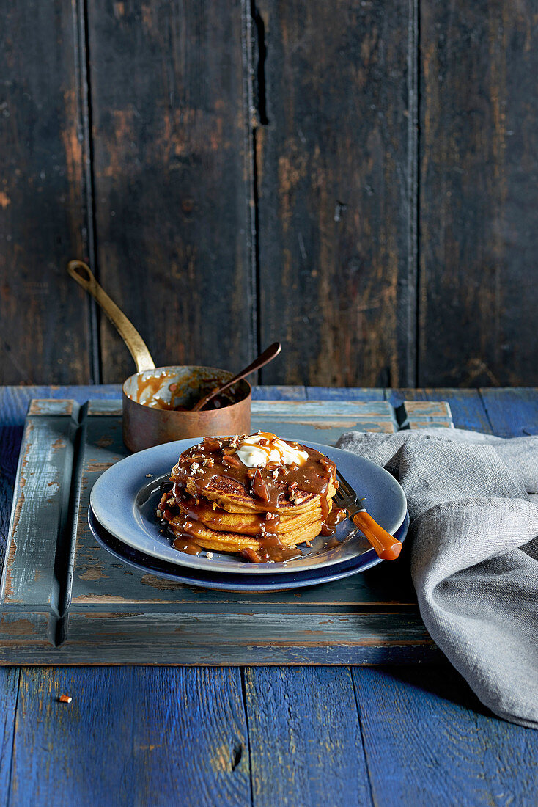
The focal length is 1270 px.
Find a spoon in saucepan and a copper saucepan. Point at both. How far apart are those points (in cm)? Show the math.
Spoon in saucepan: at (241, 374), depth ~ 105.5 cm
Copper saucepan: at (158, 381), depth ~ 109.2 cm
Offset in the image plane ~ 7.2 cm
Depth offset = 109.2 - 105.5 = 3.7 cm
Distance = sqrt(offset in the image plane**2 + depth offset**2) = sqrt(7.2**2 + 3.7**2) = 8.1 cm
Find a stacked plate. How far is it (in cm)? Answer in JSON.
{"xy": [223, 570], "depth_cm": 81.8}
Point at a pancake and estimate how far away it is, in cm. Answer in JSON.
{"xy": [249, 497], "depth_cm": 84.8}
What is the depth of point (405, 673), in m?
0.83
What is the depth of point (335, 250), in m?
1.43
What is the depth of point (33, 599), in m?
0.84
